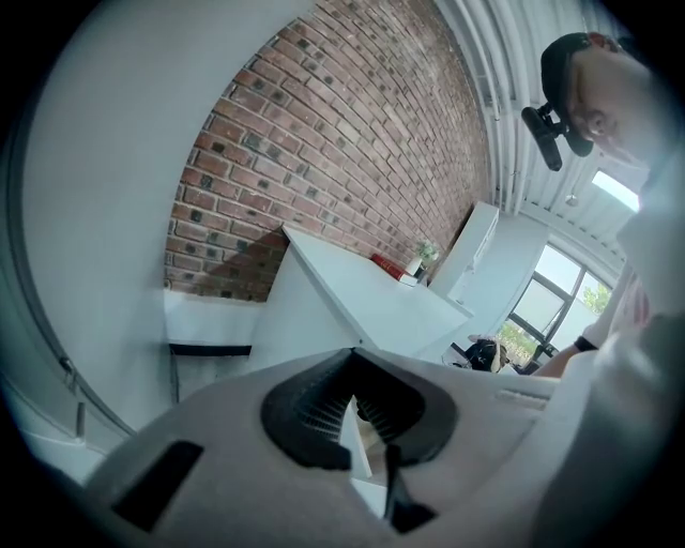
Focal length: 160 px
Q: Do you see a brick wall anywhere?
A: yes
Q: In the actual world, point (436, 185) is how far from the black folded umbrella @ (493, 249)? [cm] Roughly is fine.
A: no black folded umbrella visible
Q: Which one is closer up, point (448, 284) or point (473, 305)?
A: point (448, 284)
